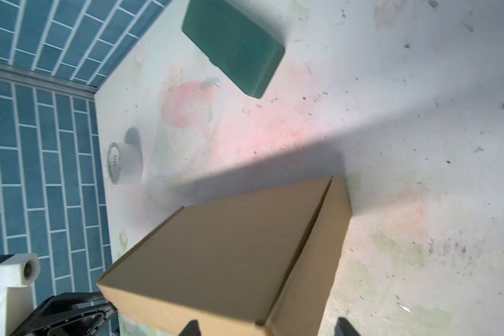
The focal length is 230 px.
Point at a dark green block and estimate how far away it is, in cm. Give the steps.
Position in the image: (242, 50)
Opposite edges: (212, 63), (246, 17)
Apparent span = sqrt((246 - 212)^2 + (63 - 17)^2) = 57 px
Actual span: about 7.5 cm
Depth = focal length * actual span / apparent span = 230 * 7.5 / 57 = 30.3 cm
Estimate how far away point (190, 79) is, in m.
0.413
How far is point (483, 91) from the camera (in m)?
0.183
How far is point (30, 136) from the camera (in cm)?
64.0
